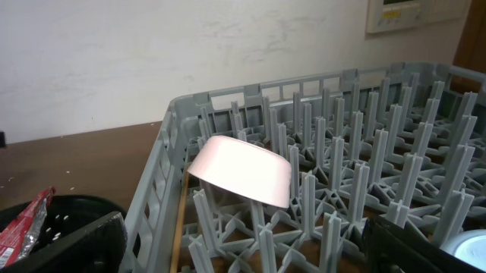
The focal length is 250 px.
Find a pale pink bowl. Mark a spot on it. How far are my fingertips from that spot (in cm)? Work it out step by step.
Where the fingertips would meet: pixel (240, 226), depth ≈ 9.5 cm
Pale pink bowl: pixel (241, 167), depth ≈ 23.5 cm
Forward = object depth - fingertip depth = 23.5 - 9.5 = 14.0 cm
Right of the fingertips ≈ 0.1 cm
Down from the fingertips ≈ -0.4 cm
Total distance = √(forward² + right² + down²) = √(14.0² + 0.1² + (-0.4)²) = 14.0 cm
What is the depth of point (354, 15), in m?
0.55
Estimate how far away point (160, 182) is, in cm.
28.9
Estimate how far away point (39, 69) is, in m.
0.56
